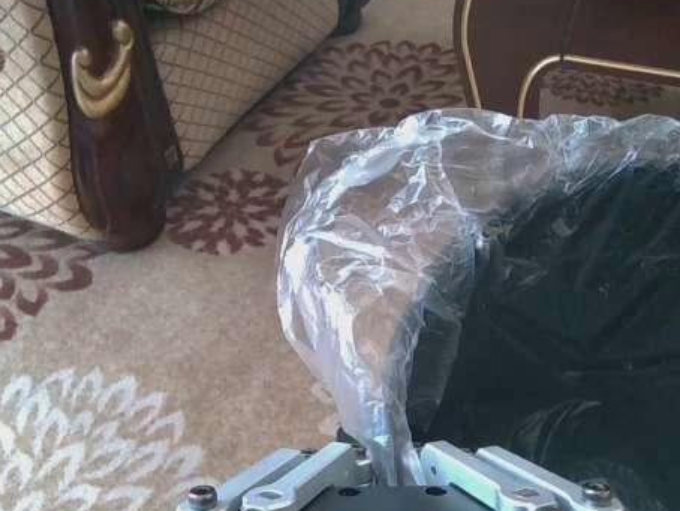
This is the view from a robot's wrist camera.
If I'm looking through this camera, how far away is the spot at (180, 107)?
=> Roughly 91.0 centimeters from the viewpoint.
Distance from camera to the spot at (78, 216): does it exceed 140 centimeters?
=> No
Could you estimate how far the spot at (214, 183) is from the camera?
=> I'd estimate 102.6 centimeters.
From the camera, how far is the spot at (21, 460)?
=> 64.8 centimeters from the camera.
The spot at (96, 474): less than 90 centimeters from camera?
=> Yes
